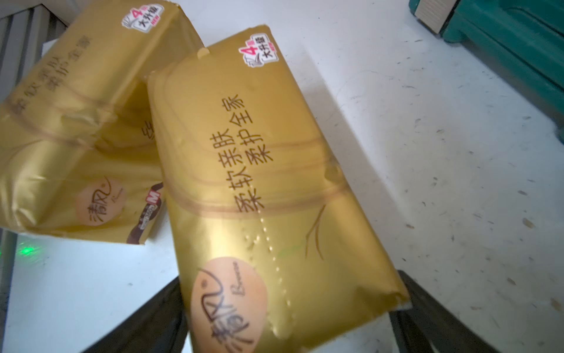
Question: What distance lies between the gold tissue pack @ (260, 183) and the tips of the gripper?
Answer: 5.0 centimetres.

